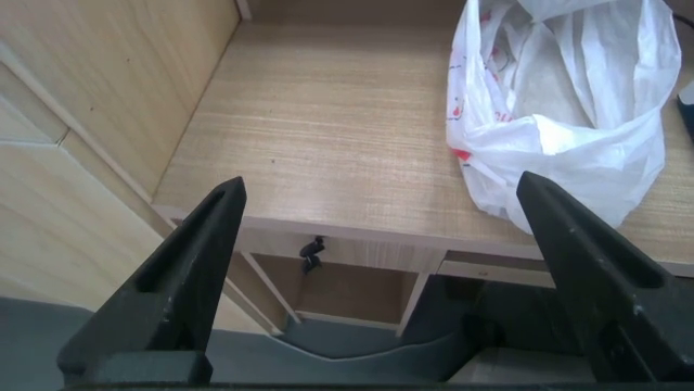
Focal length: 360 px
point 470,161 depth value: 30.9 centimeters.
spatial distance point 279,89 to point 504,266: 32.9 centimeters.
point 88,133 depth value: 26.7 centimeters.
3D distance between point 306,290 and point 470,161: 61.8 centimeters.
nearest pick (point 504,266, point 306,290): Point 504,266.
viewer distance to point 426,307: 91.8 centimeters.
